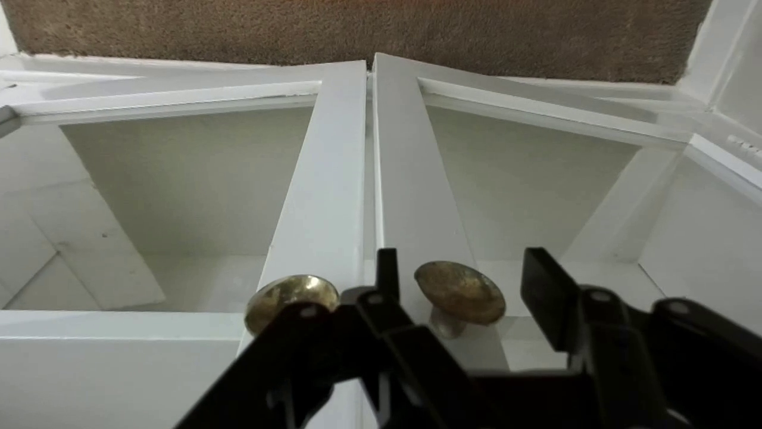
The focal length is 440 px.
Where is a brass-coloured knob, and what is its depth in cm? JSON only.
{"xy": [305, 288], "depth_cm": 19.6}
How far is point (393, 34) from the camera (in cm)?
66.5
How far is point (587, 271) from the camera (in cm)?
79.7
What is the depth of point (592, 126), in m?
0.615
